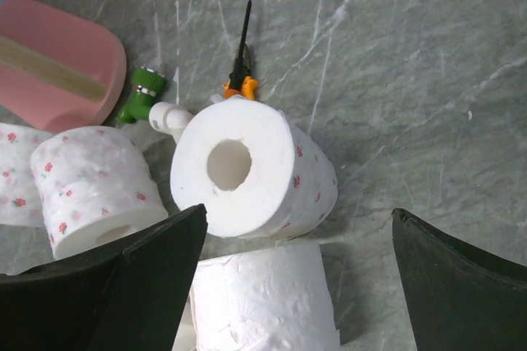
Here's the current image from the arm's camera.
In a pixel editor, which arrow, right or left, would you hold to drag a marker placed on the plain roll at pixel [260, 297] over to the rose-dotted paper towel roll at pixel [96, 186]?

Left

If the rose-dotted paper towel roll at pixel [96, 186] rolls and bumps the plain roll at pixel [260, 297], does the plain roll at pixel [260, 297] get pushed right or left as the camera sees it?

Right

